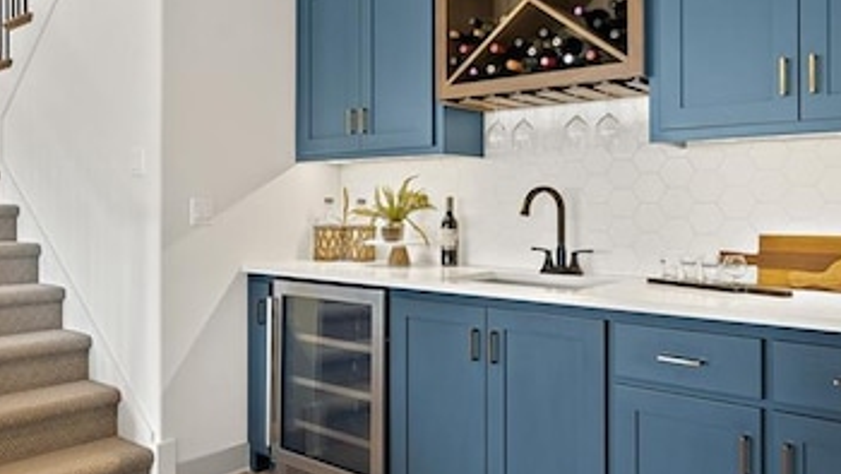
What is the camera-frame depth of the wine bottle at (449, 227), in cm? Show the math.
Edges: (449, 196), (449, 267)
Physical size parallel to the image plane ≈ 32.2 cm
Size in the image = 267 − 196 = 71 px
Focal length ≈ 760 px
Depth = focal length × physical size ÷ size in the image = 760 × 32.2 ÷ 71 = 344.7 cm
